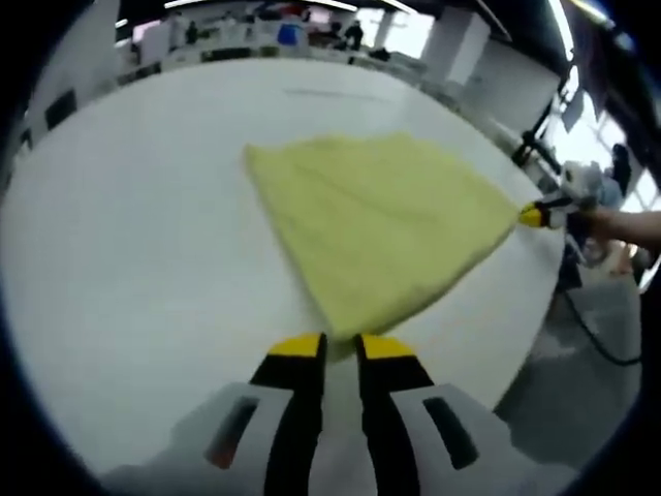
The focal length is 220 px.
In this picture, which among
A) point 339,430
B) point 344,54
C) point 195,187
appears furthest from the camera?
point 344,54

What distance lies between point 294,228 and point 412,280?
99 mm

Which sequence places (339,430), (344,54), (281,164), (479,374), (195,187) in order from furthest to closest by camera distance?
(344,54) > (281,164) > (195,187) > (479,374) > (339,430)

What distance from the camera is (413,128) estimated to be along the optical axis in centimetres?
39.3

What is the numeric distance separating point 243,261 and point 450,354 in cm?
16.6

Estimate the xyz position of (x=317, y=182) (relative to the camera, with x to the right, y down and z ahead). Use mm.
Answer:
(-20, -56, 202)

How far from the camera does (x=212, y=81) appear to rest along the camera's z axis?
0.382 meters

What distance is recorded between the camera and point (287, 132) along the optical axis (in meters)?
0.258

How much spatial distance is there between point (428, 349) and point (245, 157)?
9.68 inches

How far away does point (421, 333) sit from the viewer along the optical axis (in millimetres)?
141

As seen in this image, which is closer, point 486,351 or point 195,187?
point 486,351

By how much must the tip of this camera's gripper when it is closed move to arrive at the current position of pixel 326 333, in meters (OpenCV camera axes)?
(-0.005, 0.006, 0.003)

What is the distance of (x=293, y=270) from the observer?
0.147 metres

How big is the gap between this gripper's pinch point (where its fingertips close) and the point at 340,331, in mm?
6

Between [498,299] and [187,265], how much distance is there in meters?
0.279

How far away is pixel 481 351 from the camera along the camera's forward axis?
0.455 feet

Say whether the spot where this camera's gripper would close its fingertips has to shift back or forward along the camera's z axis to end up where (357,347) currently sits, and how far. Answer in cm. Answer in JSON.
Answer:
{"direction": "back", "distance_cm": 2.0}

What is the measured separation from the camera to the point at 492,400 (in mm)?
112

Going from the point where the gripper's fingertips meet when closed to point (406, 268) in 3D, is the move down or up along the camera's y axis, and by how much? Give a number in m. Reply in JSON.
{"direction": "up", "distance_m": 0.030}

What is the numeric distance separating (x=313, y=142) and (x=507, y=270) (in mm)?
286

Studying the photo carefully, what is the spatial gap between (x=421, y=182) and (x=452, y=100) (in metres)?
3.579

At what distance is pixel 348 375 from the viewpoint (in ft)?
0.373

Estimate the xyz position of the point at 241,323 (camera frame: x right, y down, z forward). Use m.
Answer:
(-0.059, 0.049, 0.117)

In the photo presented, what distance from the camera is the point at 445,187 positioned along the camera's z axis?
269 mm

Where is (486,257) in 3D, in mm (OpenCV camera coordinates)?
(169, 18, 209)

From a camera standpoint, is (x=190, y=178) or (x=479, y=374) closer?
(x=479, y=374)
